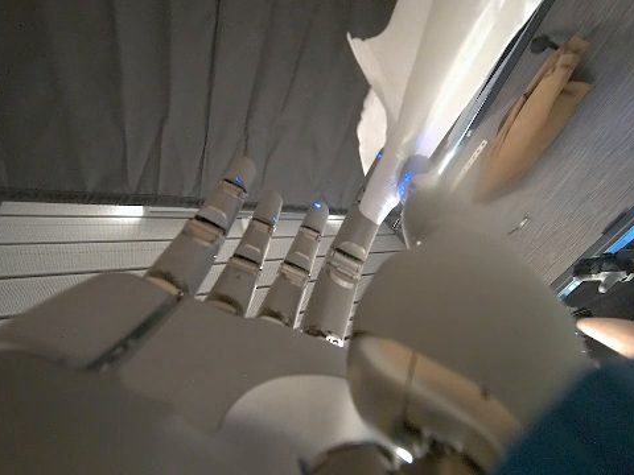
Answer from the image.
what is the distance from camera to point (499, 135) minus the distance to point (13, 253)
Measure in feet.
Answer:
1.7
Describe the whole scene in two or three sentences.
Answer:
A pale robotic hand with jointed fingers and small blue lights near the fingertips reaches across the view, holding a thin white sheet. Behind it are a dark grey curtain-like fabric and a white slatted surface. On the right, something tan hangs against a grey textured wall, and a bit of dark blue shows in the lower corner.
What is the depth value of point (75, 45), in feet?
Answer:
1.7
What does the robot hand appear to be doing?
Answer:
It appears to be pinching a thin white sheet, like a tissue, between its thumb and a finger.
Guess how far the tissue located at (416, 119) is from the lens. Measure in feet.
Answer:
0.4
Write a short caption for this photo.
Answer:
A robotic hand with glowing blue fingertips grips a thin white sheet in front of a dark curtain.
